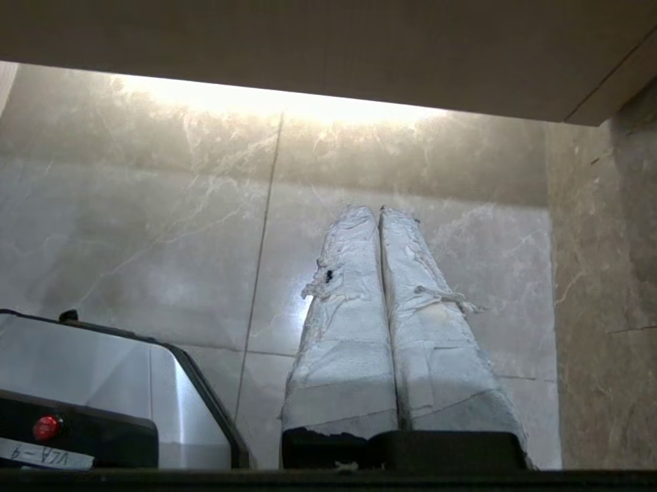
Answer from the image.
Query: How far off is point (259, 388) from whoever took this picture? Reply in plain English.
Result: The z-distance from the camera to point (259, 388) is 77.7 cm.
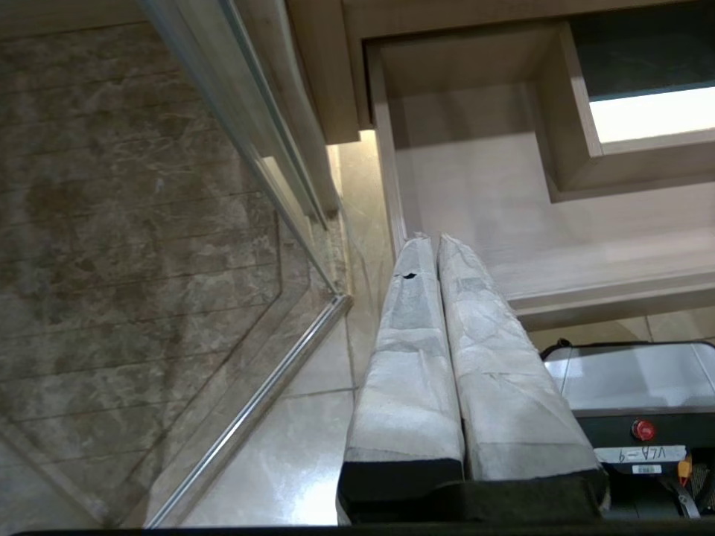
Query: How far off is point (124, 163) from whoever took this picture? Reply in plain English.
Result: The z-distance from the camera to point (124, 163) is 106.5 cm.
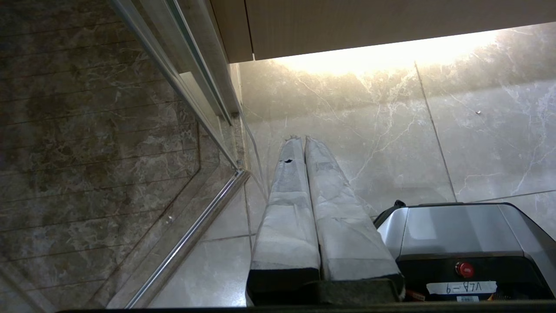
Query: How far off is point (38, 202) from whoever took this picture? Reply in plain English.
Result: The z-distance from the camera to point (38, 202) is 78.4 cm.
